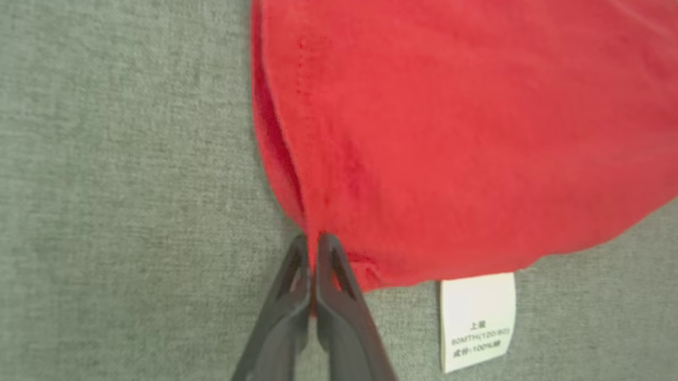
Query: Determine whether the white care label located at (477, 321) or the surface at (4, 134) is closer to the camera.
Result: The surface at (4, 134)
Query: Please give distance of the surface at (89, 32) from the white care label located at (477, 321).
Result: About 5.3 in
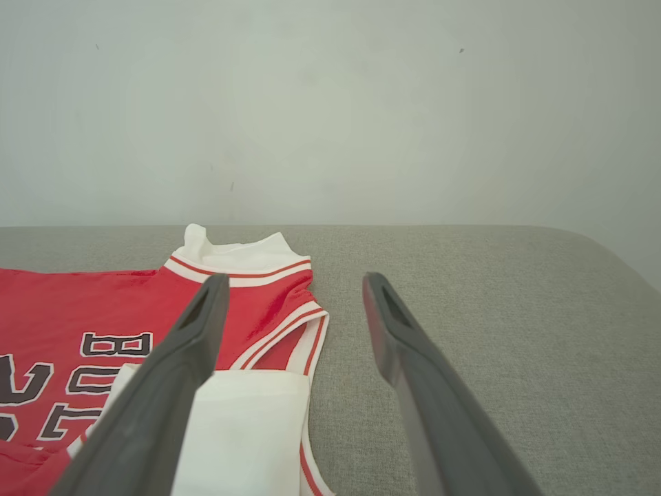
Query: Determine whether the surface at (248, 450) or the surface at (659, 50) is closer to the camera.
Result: The surface at (248, 450)
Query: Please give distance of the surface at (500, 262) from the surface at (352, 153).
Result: About 12.1 in
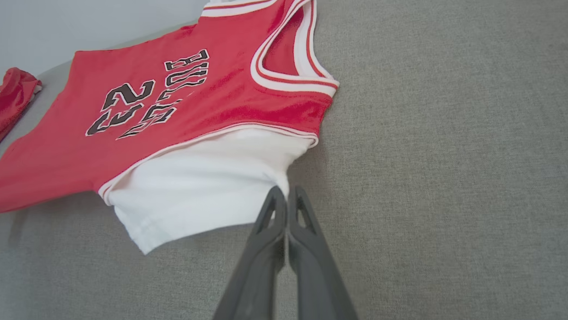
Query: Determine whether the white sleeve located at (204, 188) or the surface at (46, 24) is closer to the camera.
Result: The white sleeve located at (204, 188)
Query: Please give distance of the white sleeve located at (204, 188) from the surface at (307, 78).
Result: About 5.6 in
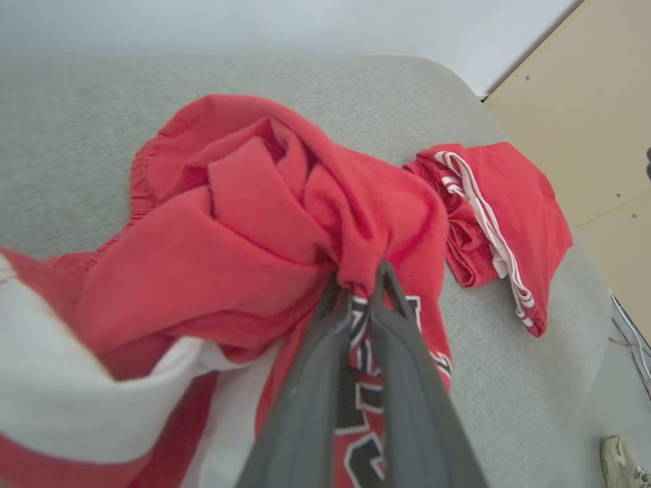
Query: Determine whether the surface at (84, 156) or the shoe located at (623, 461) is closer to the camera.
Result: The surface at (84, 156)
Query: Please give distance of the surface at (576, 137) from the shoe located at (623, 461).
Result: About 36.8 in
